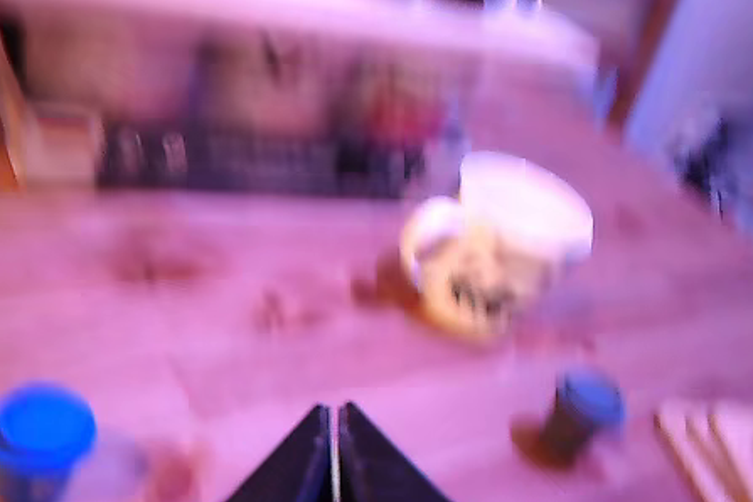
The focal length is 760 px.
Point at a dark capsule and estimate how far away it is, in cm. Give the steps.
Pixel: (583, 411)
Opposite edges: (574, 455), (598, 373)
Span in the image = √((598 − 574)² + (455 − 373)²) = 85 px
Physical span ≈ 4.5 cm
Distance = focal length × physical span / span in the image = 760 × 4.5 / 85 = 40.2 cm
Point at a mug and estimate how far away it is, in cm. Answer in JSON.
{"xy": [497, 250], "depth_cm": 42.9}
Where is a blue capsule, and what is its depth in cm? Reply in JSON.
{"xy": [39, 442], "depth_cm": 26.5}
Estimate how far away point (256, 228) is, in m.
0.486
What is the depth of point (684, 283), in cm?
62.5
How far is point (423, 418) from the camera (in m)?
0.399
